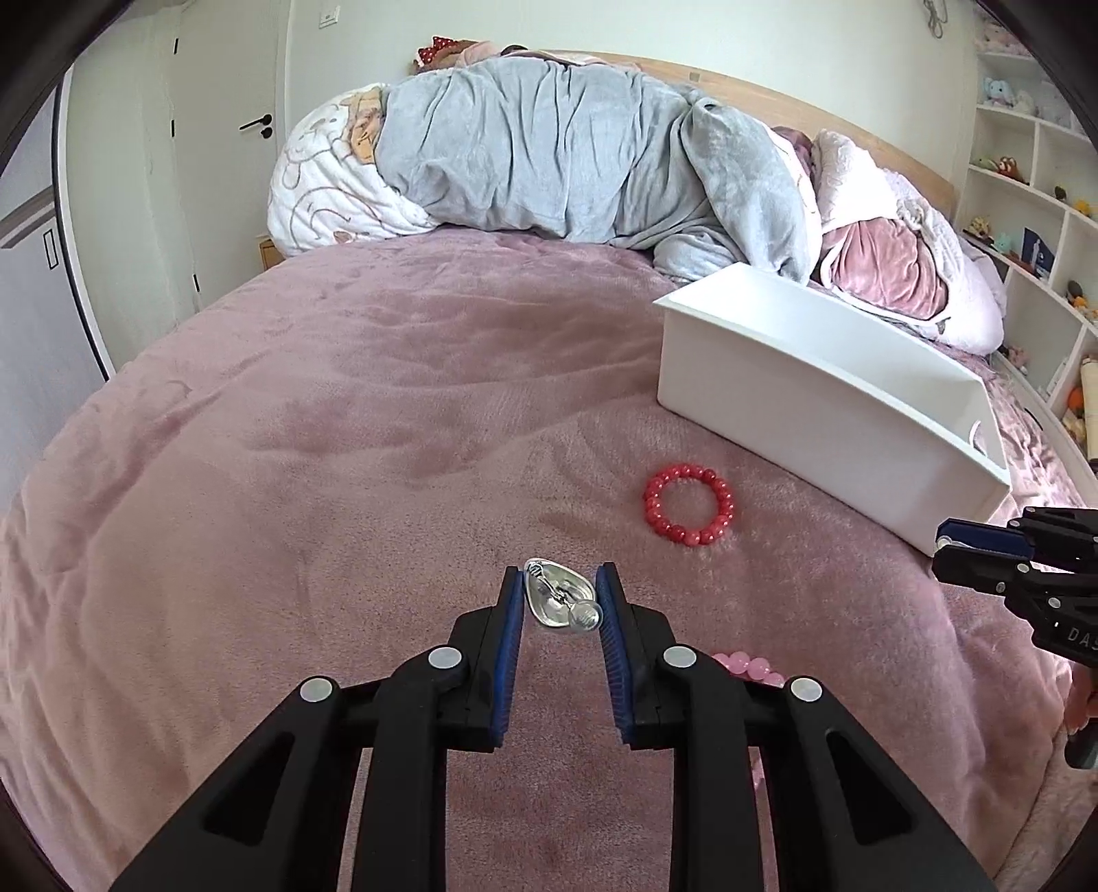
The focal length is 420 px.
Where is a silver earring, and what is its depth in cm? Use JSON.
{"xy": [558, 602], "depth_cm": 11.5}
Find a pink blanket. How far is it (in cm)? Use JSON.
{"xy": [309, 446], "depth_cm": 28.2}
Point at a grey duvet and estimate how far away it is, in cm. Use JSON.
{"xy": [584, 151], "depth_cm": 59.9}
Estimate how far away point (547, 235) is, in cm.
73.9
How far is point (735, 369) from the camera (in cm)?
27.9
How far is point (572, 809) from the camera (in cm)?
13.7
